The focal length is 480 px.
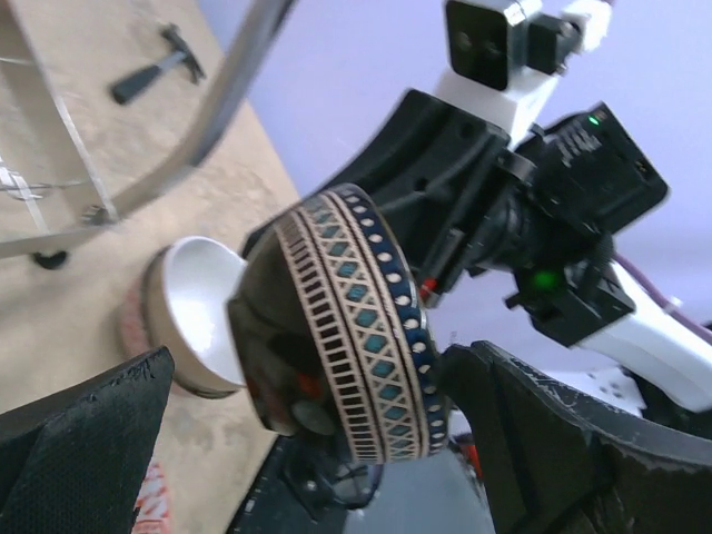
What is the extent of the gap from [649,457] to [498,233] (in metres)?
0.215

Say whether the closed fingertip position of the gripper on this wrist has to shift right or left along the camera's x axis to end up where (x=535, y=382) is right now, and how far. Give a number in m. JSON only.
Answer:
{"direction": "right", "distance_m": 0.050}

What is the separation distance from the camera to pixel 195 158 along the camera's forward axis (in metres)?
0.260

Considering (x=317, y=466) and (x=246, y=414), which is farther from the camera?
(x=317, y=466)

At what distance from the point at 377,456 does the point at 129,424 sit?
81 millimetres

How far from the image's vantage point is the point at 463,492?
864 millimetres

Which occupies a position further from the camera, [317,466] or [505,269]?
[317,466]

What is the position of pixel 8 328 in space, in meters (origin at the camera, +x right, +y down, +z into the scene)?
(-0.205, 0.036, 0.276)

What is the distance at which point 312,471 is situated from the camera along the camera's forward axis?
0.472 metres

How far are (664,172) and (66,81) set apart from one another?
67.4cm

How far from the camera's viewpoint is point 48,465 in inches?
3.18

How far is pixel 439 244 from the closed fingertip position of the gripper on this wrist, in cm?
10.7

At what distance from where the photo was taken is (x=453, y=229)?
23.4 centimetres

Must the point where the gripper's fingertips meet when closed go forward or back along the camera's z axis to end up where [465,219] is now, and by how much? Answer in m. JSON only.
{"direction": "forward", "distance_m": 0.088}

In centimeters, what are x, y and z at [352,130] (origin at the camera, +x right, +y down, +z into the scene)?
(-0.6, -19.3, 68.2)

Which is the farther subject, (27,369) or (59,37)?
(59,37)

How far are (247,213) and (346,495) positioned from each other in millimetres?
331

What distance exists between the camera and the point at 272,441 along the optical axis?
1.470 feet

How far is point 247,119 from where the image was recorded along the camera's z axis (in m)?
0.647

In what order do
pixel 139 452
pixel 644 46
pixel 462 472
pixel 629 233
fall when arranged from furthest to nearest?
pixel 462 472, pixel 629 233, pixel 644 46, pixel 139 452

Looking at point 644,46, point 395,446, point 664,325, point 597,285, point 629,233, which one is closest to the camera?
point 395,446

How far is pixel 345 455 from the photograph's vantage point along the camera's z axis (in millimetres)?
164

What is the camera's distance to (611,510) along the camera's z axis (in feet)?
0.232

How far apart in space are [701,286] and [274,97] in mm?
652

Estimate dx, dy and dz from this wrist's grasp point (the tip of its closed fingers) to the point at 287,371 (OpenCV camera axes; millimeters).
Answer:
(-13, 9, 13)

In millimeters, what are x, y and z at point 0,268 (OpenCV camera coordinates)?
(-216, 1, 284)

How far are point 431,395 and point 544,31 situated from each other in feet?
0.549
